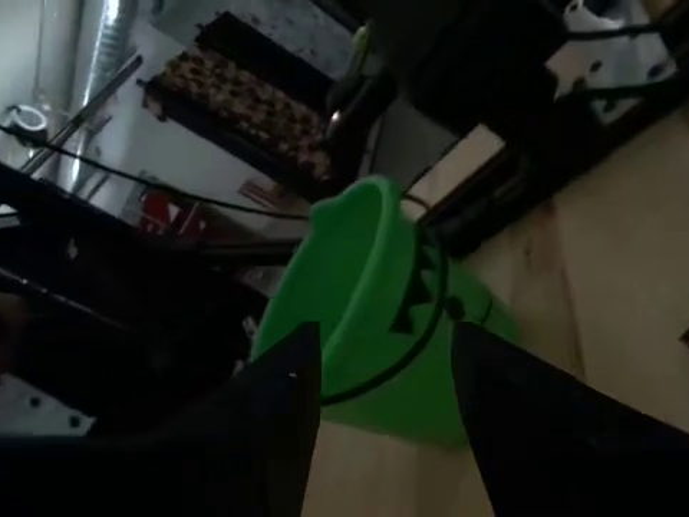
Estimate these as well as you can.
### Need depth of point (81, 112) from the camera.
5.07 m

### Which sits closer to the camera, point (349, 438) or point (220, 132), in this frame?
Point (349, 438)

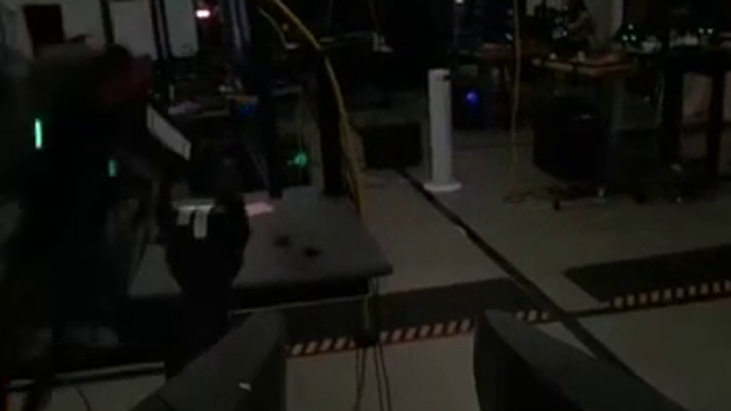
### Need depth of point (337, 123) from the camera.
1.53 m

### Which sits closer to the camera, point (582, 407) or point (557, 81), in this frame?
Point (582, 407)

